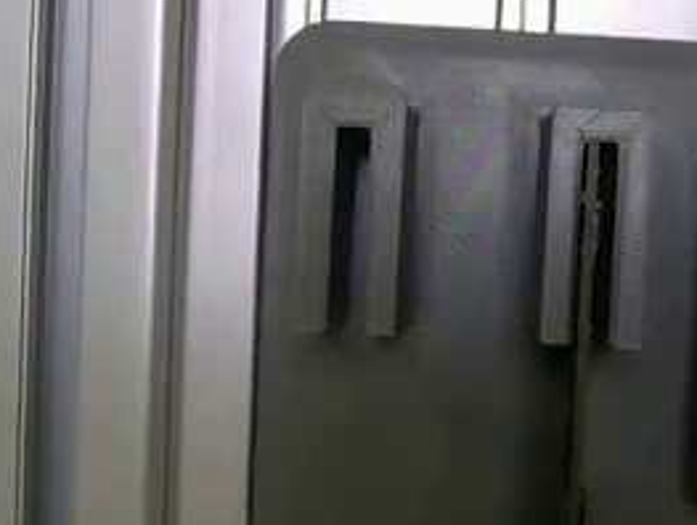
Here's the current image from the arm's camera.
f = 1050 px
depth reading for the spot at (314, 428) - 178 millimeters
the spot at (107, 120) z distance from camera - 187 millimeters
straight-line distance the spot at (155, 353) to the spot at (107, 120) - 41 millimeters
camera depth of the spot at (462, 409) - 174 millimeters
depth of the spot at (6, 491) - 190 millimeters
camera depth of the spot at (640, 19) - 176 millimeters
